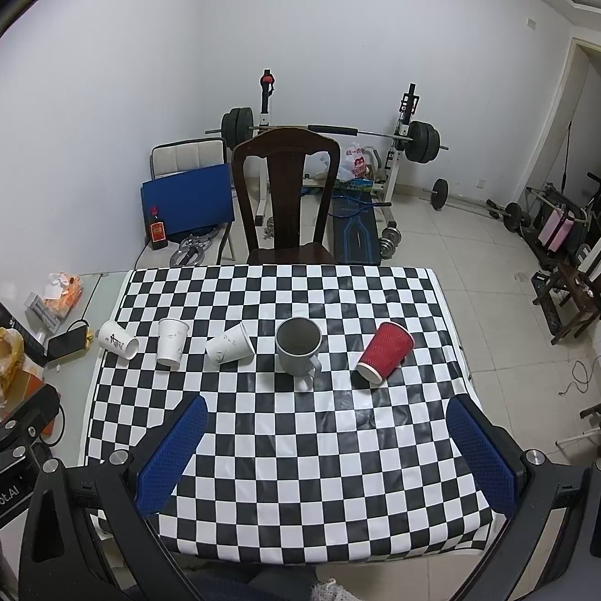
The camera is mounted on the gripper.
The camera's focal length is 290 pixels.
Query: How far does the camera sit from the red cup at (392, 341)? In mm, please. No need to be exact.
Result: 563 mm
Query: How far does the camera sit from the grey mug? In mm, please. No need to be exact.
Result: 563 mm
Query: How far does the camera sit from the checkered cloth? In mm, please. No need to be exact.
Result: 476 mm
Query: How far does the camera sit from the white paper cup at (173, 330)? In mm, please. No need to be exact.
Result: 543 mm
Query: Wider than 50 mm? I mean the grey mug.
Result: yes
Query: What does the red cup at (392, 341) measure across? In mm, please. No need to be exact.
Result: 75 mm
